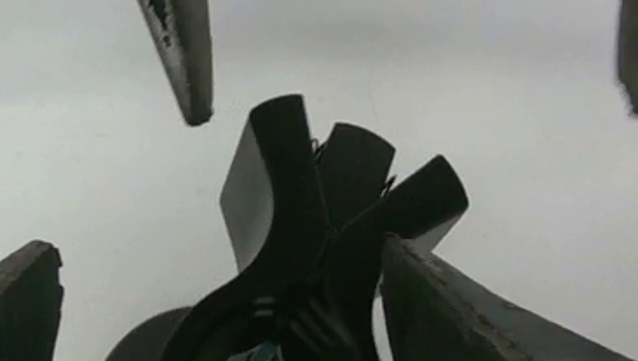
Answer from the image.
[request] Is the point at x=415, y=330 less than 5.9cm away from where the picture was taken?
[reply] no
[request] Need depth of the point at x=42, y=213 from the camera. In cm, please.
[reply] approximately 38.3cm
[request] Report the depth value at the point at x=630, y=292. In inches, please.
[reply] approximately 17.7in
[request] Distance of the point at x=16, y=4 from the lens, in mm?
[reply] approximately 434mm
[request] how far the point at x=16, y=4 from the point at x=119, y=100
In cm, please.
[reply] approximately 9.1cm
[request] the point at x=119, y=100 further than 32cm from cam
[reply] yes
